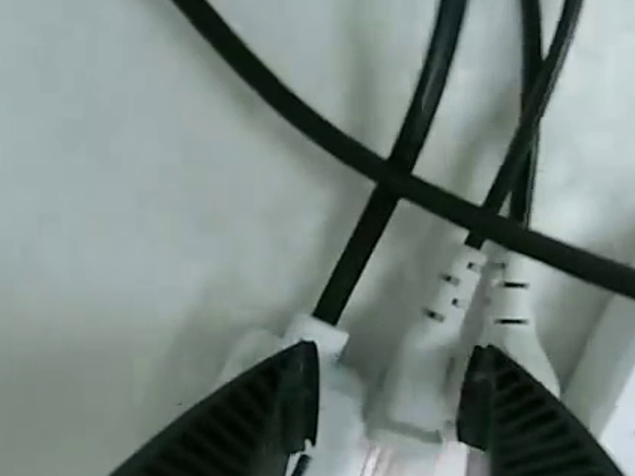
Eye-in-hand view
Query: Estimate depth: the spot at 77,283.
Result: 14.9 centimetres
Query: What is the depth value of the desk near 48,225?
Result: 14.8 centimetres
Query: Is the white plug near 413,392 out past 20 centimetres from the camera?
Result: no
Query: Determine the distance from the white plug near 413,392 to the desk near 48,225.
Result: 8.5 centimetres
